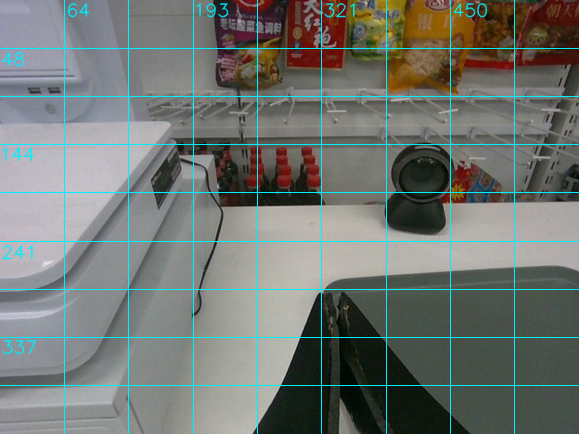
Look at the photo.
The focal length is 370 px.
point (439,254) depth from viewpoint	53.5 centimeters
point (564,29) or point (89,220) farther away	point (564,29)
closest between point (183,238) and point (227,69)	point (183,238)
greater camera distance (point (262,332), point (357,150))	point (357,150)
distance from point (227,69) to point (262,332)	71.6 centimeters
